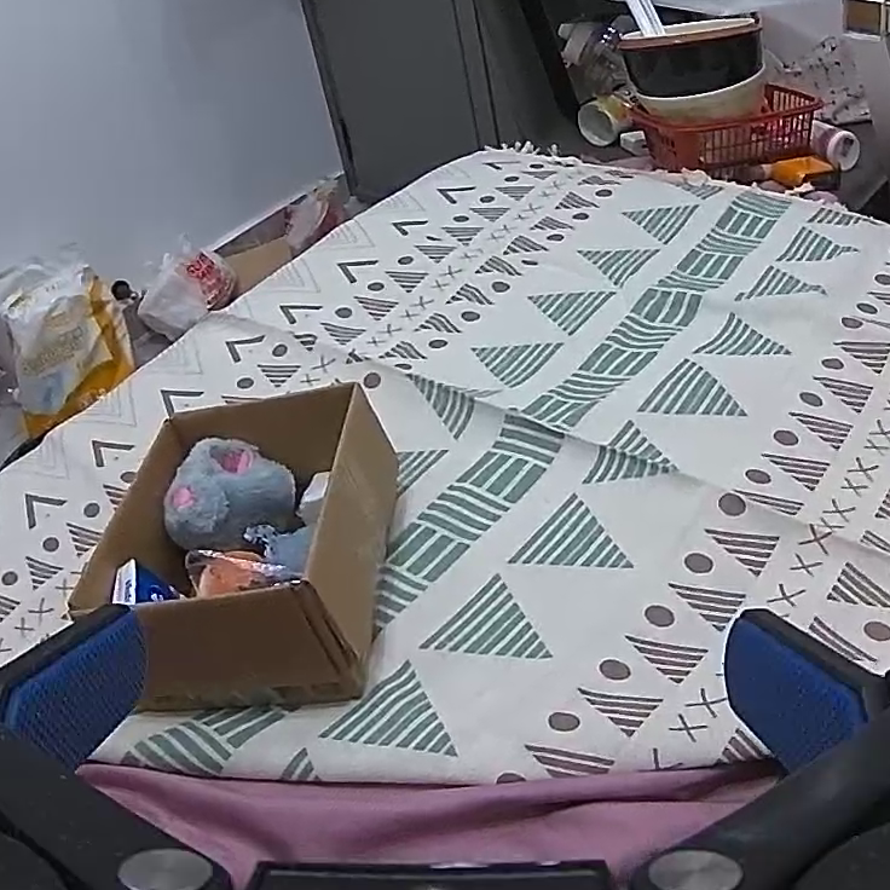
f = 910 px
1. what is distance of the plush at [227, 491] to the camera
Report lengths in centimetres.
The plush at [227, 491] lies at roughly 56.1 cm from the camera.
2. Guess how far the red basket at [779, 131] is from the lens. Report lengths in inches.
From the viewpoint of this photo, the red basket at [779, 131] is 35.7 in away.
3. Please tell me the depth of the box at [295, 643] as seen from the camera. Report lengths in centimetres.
The depth of the box at [295, 643] is 45.6 cm.
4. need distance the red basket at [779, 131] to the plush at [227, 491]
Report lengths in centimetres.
distance from the red basket at [779, 131] to the plush at [227, 491] is roughly 70.6 cm
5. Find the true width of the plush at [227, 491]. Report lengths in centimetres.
The breadth of the plush at [227, 491] is about 8.6 cm.
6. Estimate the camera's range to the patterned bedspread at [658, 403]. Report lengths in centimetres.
From where the picture was taken, the patterned bedspread at [658, 403] is about 63.2 cm away.
